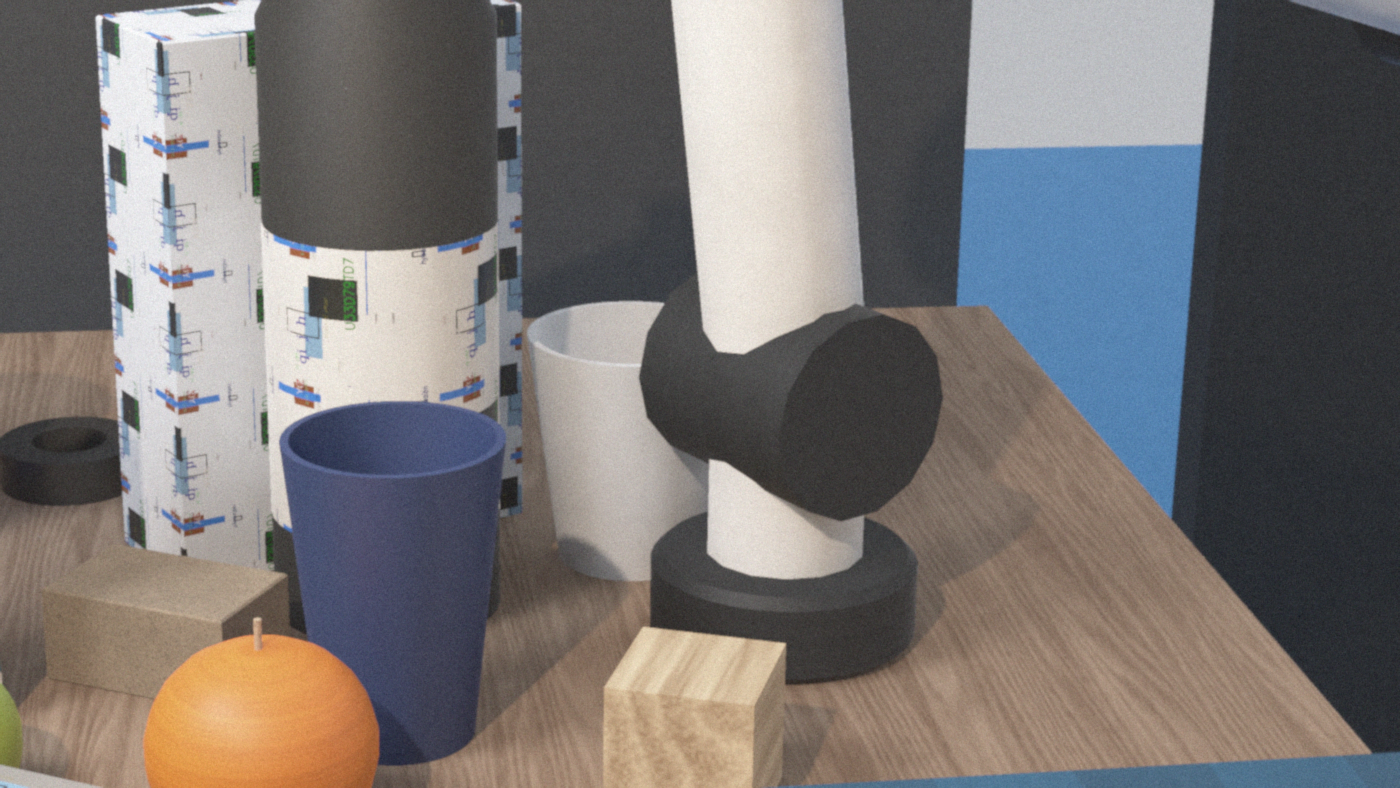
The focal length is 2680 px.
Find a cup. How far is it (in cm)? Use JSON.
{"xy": [607, 441], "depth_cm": 104.6}
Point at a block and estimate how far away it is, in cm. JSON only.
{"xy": [695, 713], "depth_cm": 85.9}
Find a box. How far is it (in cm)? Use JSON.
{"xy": [152, 616], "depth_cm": 95.1}
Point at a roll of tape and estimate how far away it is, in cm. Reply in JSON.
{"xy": [62, 461], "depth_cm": 113.6}
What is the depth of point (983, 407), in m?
1.281
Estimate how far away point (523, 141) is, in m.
1.481
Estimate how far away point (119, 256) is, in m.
1.052
